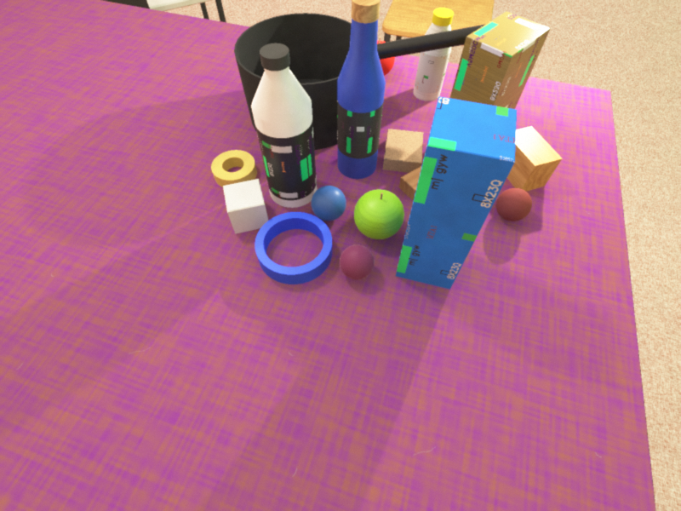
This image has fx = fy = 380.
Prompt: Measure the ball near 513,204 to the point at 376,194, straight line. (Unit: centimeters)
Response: Just about 18.2cm.

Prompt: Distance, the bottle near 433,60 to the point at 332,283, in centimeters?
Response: Best guess: 41.3cm.

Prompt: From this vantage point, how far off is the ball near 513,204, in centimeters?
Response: About 49.9cm from the camera.

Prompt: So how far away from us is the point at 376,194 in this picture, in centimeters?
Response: 47.9cm or so.

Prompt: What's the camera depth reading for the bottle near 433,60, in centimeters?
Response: Depth: 62.3cm.

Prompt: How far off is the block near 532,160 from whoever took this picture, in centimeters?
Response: Looks like 52.2cm.

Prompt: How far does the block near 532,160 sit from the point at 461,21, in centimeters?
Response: Looks like 140.1cm.

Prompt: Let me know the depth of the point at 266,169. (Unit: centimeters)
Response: It's about 50.6cm away.

